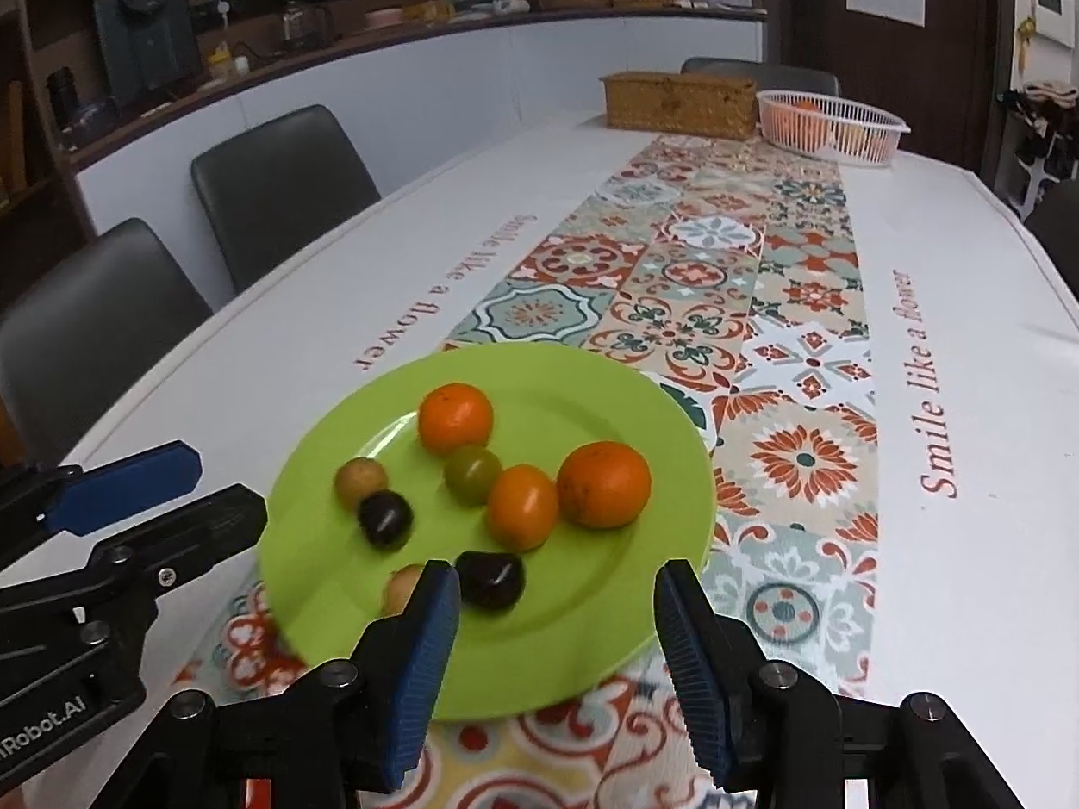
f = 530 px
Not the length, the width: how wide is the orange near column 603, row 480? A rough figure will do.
Roughly 0.04 metres.
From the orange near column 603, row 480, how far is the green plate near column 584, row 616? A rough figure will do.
Looks like 0.06 metres.
